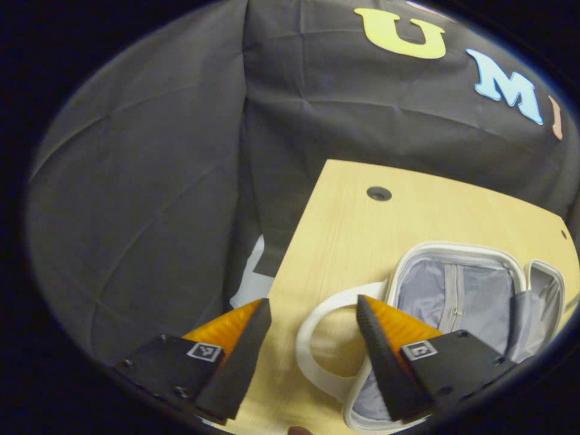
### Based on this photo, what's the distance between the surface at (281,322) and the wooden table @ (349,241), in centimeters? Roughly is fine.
21cm

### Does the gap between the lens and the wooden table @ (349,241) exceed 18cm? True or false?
true

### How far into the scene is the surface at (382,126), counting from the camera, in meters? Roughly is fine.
0.61m

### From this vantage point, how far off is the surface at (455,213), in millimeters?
380mm

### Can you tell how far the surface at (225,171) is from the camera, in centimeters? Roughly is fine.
84cm

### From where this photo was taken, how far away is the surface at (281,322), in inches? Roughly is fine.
10in

